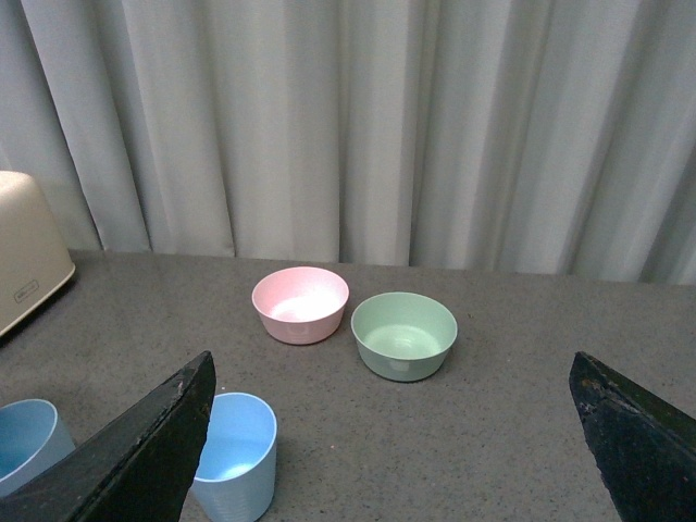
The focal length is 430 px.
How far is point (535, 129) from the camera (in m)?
0.616
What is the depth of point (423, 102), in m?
0.593
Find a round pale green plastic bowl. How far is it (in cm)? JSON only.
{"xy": [405, 332], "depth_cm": 53.6}
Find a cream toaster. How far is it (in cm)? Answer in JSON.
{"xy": [37, 265], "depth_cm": 56.3}
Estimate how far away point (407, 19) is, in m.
0.510
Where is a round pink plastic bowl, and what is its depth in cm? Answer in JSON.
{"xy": [298, 301], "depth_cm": 59.2}
